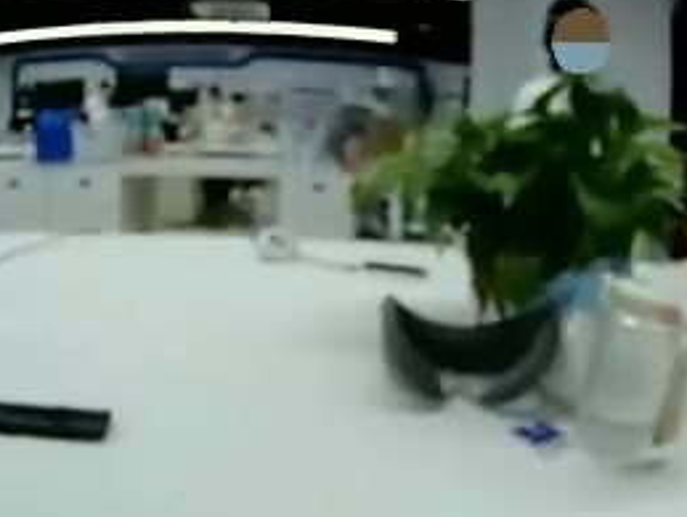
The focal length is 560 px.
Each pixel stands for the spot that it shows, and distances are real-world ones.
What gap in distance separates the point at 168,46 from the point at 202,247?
3942 millimetres

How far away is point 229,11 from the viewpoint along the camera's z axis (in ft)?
14.101

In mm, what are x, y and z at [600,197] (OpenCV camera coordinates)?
(246, -58, 492)

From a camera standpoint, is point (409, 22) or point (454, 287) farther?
point (409, 22)

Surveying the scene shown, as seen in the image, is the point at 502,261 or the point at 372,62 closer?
the point at 502,261

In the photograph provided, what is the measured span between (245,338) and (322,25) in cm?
427.8

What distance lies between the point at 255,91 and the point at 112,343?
3.849 m

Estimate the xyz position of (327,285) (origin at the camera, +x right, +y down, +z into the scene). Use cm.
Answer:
(-2.5, 4.2, 87.9)

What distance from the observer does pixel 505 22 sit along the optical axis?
3.130 metres

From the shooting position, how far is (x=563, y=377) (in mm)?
497

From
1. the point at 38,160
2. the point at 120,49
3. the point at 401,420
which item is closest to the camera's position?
the point at 401,420

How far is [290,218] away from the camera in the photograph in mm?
2823

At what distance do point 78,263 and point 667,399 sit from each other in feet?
2.902

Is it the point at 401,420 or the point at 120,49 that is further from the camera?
the point at 120,49

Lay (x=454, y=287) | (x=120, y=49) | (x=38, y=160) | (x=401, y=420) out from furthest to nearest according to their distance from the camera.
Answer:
(x=120, y=49), (x=38, y=160), (x=454, y=287), (x=401, y=420)

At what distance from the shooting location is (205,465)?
38.3cm

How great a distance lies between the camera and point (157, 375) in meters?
0.517

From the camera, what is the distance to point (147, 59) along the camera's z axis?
4362 millimetres

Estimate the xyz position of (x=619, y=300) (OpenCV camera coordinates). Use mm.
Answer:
(230, 32, 424)

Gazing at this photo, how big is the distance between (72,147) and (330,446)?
328.7cm

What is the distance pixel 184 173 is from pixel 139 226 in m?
0.451

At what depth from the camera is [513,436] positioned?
0.463m

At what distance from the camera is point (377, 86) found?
4.290 m
